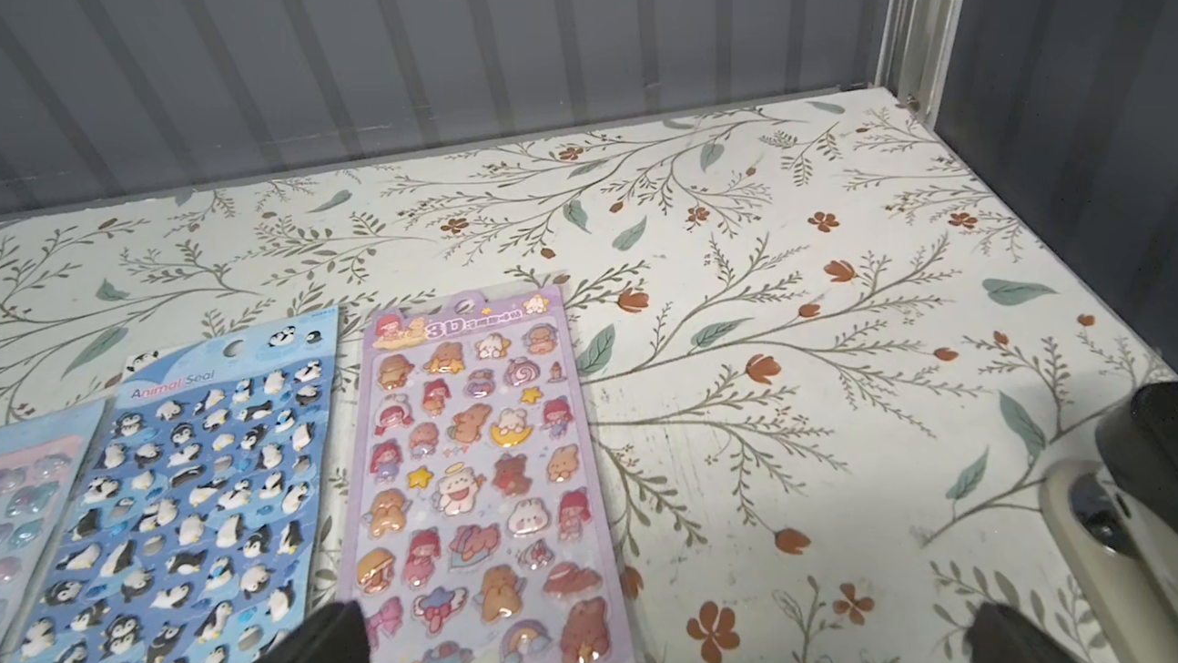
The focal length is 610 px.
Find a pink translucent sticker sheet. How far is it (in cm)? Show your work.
Pixel: (479, 556)
Edges: (341, 580), (606, 525)
Apparent span = sqrt((606 - 341)^2 + (580 - 525)^2) = 271 px
Real span ≈ 9.2 cm
Depth = focal length * real span / apparent span = 610 * 9.2 / 271 = 20.7 cm
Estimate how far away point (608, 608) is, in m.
0.20
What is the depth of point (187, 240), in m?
0.36
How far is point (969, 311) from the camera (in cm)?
29.1
